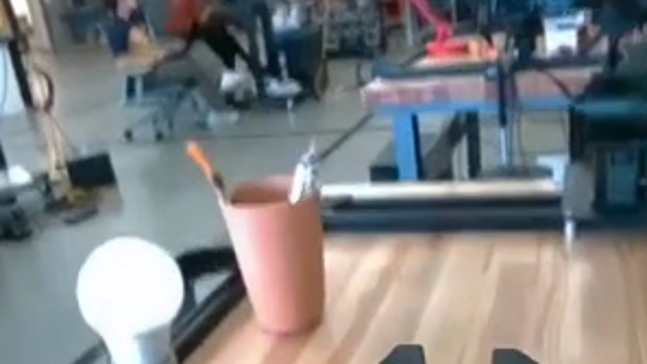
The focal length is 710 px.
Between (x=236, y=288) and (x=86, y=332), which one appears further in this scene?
(x=86, y=332)

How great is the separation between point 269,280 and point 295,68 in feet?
16.769

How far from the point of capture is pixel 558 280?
63.6cm

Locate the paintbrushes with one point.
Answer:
[203, 166]

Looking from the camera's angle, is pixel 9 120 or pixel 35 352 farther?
pixel 9 120

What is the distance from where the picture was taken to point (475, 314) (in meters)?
0.594

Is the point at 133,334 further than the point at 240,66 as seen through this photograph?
No

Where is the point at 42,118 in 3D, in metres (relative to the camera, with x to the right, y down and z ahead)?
(-1.811, -0.388, 4.868)

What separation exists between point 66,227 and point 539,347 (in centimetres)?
368.9

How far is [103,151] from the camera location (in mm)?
4750

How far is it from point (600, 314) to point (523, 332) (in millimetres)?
68

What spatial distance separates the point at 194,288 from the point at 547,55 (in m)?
1.399

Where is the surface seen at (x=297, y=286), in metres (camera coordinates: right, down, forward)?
(-0.021, 0.090, 0.598)

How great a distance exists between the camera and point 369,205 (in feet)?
2.862

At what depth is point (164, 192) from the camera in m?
4.284

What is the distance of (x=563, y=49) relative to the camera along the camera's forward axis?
192.1 centimetres

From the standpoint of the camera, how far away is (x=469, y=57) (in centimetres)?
205.2

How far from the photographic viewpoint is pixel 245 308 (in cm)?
67.8
